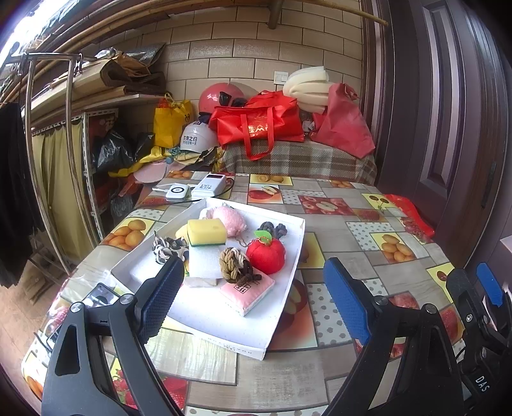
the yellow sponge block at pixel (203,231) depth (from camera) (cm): 28.7
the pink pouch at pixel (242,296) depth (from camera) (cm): 24.0
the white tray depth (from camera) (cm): 23.9
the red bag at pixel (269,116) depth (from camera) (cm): 74.3
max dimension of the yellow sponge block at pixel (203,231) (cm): 5.9
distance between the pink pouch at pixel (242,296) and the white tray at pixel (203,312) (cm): 6.1
